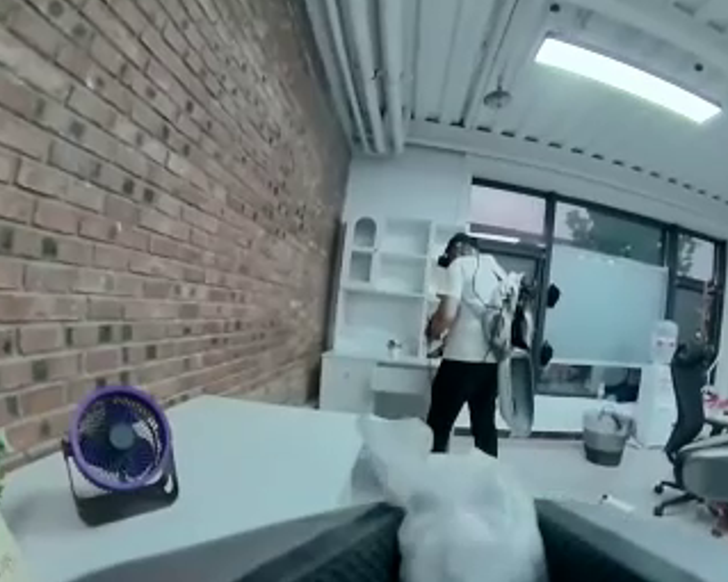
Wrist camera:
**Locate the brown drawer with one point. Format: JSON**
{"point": null}

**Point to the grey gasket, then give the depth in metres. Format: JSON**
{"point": null, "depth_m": null}

